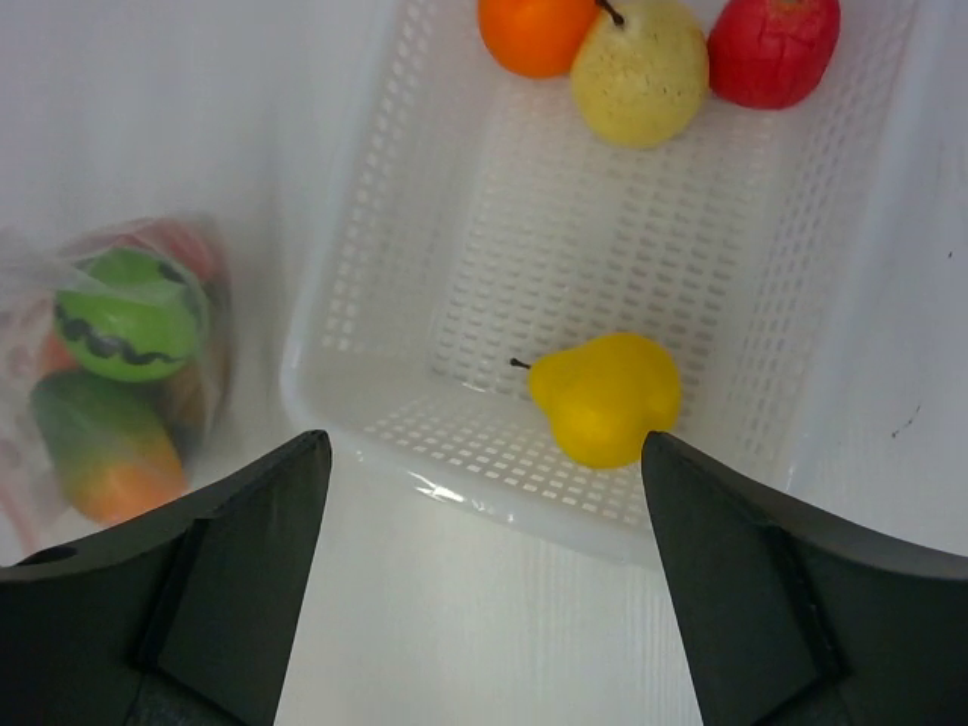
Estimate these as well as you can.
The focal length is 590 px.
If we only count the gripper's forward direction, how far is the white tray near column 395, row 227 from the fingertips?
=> 22.1 cm
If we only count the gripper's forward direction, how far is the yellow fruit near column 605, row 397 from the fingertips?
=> 10.8 cm
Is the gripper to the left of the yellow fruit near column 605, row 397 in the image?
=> Yes
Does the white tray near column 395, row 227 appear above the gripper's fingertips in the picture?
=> Yes
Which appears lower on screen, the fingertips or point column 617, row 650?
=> Point column 617, row 650
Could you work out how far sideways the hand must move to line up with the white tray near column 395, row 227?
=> 5.6 cm to the left
